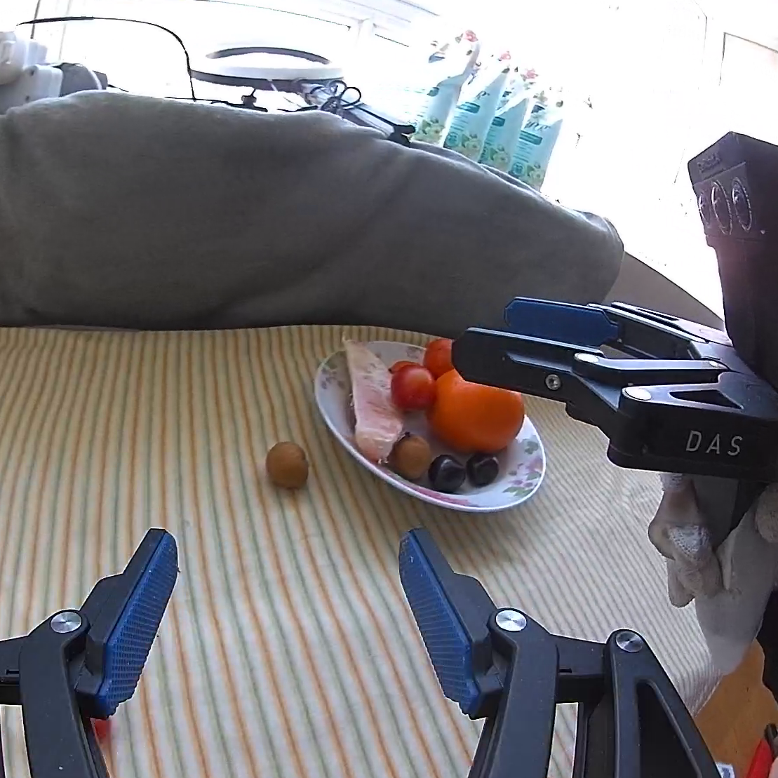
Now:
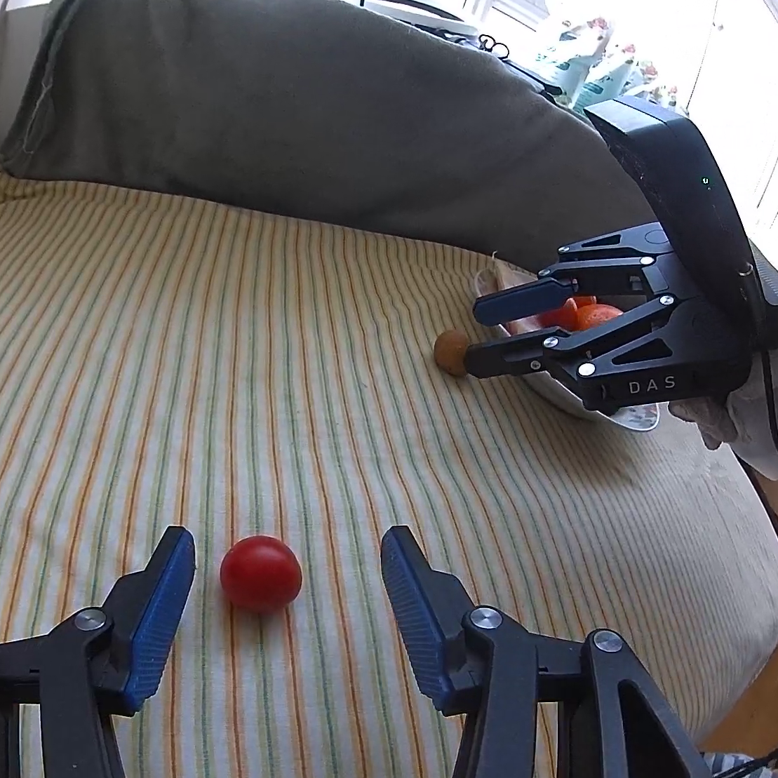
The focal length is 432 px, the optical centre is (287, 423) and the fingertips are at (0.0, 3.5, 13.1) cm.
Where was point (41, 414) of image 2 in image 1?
out of view
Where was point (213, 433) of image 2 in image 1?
[49, 597]
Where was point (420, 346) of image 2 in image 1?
[255, 462]
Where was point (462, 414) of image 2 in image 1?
[294, 533]
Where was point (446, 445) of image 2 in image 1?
[269, 573]
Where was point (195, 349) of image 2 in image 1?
[35, 509]
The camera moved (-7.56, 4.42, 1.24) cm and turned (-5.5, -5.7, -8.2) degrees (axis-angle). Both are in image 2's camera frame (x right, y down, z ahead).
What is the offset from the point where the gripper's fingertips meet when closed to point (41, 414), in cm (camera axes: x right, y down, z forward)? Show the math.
In image 1: out of view, so can't triangulate
Depth by eye: about 16.0 cm
Right of the camera: about -10.3 cm
Down from the camera: about -0.4 cm
Offset = (right, down, depth) - fingertips = (-10.3, -0.4, 16.0) - (0.0, 3.5, 13.1) = (-10.3, -3.9, 2.9) cm
Would closing now pinch that exact spot? no
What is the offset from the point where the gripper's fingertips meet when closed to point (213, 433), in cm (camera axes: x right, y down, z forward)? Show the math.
In image 1: (49, 597)
Lens distortion: too large to triangulate
Depth by eye: about 17.7 cm
Right of the camera = (x - centre x) * depth / focal length = (213 - 287) * 17.7 / 432 = -3.0 cm
Down from the camera = (y - centre y) * depth / focal length = (433 - 423) * 17.7 / 432 = 0.4 cm
Offset = (right, down, depth) - fingertips = (-3.0, 0.4, 17.7) - (0.0, 3.5, 13.1) = (-3.0, -3.1, 4.6) cm
Would closing now pinch that exact spot? no
